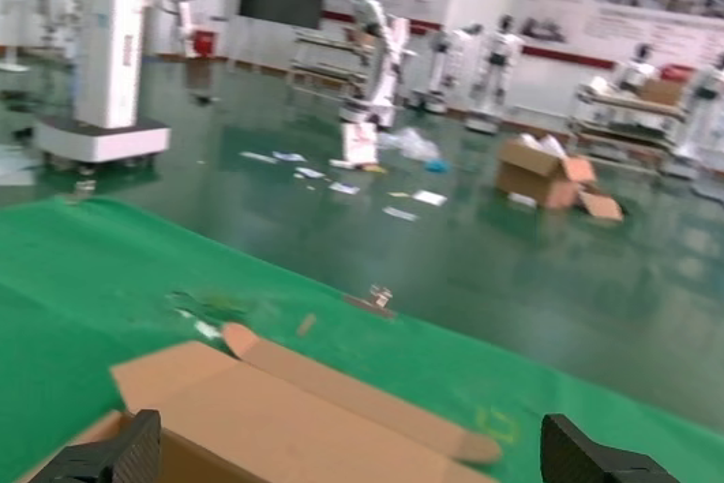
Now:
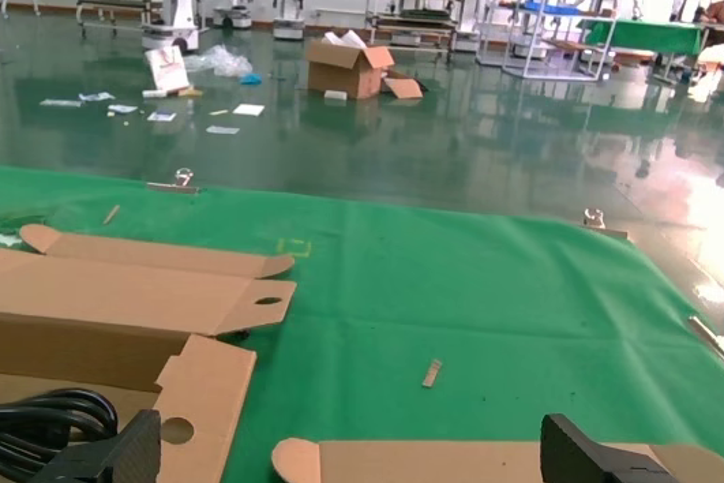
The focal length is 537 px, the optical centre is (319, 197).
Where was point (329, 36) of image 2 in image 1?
[526, 137]
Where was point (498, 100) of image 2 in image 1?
[712, 238]
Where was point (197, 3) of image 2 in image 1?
[397, 84]
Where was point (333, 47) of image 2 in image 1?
[529, 150]
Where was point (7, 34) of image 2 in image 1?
[228, 87]
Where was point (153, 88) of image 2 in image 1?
[341, 158]
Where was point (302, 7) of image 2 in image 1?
[501, 102]
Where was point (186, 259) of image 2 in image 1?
[376, 407]
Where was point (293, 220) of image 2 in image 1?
[495, 383]
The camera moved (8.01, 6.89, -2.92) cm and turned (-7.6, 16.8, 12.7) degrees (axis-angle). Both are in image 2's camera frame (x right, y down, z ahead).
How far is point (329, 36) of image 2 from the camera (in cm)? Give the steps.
In image 1: (526, 137)
Lens distortion: small
With the camera's turn undone = (526, 137) rotated by (7.6, -16.8, -12.7) degrees = (338, 44)
Disparity in x = 338 − 329 = 9 px, too small to triangulate
Depth ≈ 410.0 cm
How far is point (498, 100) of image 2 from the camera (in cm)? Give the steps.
In image 1: (712, 238)
Lens distortion: small
With the camera's turn undone = (712, 238) rotated by (7.6, -16.8, -12.7) degrees = (503, 106)
Disparity in y = 106 − 100 = 6 px, too small to triangulate
Depth ≈ 439.0 cm
